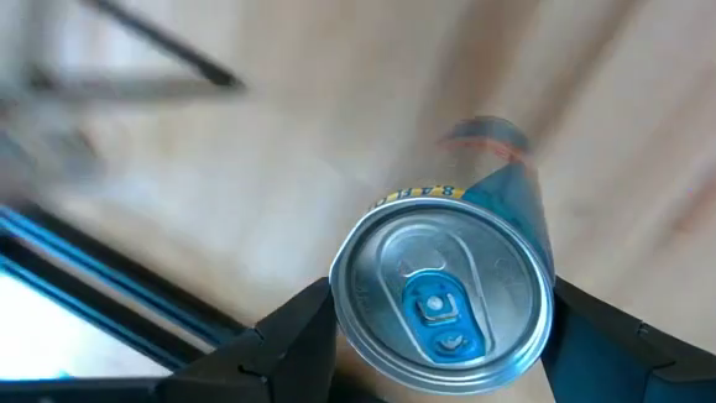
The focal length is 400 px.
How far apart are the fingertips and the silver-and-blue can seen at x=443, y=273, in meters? 0.020 m
